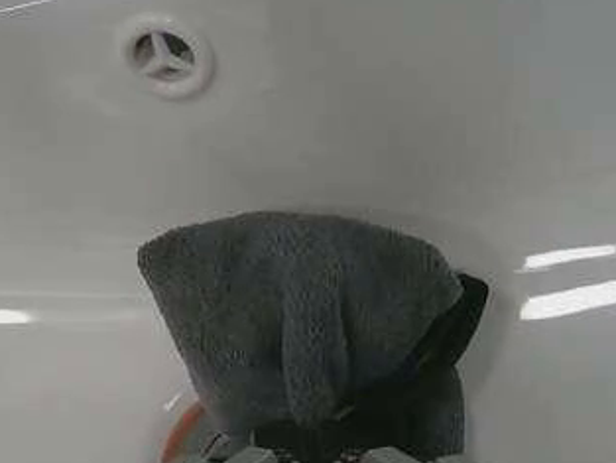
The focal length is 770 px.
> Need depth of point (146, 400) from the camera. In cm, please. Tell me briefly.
From the lens, point (146, 400) is about 28.0 centimeters away.
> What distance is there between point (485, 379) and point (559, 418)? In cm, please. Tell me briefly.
Point (559, 418) lies at a distance from point (485, 379) of about 2.6 centimeters.
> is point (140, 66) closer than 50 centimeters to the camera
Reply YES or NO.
YES
